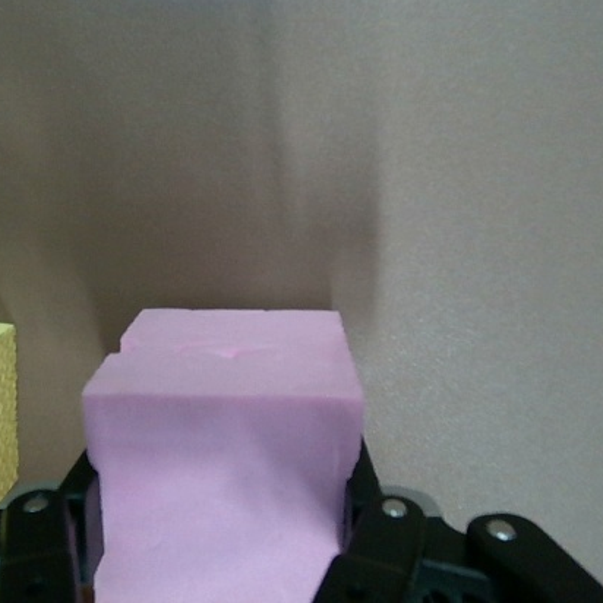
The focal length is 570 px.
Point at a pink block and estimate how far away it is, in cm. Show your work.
Pixel: (224, 416)
Edge pixels: (90, 456), (356, 456)
Size in pixels = 356 − 90 = 266 px
True size ≈ 5.9 cm
Distance from the camera = focal length × true size / size in pixels = 570 × 5.9 / 266 = 12.6 cm
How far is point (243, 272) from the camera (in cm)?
18.2
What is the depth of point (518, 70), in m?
0.165
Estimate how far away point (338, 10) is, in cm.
16.5
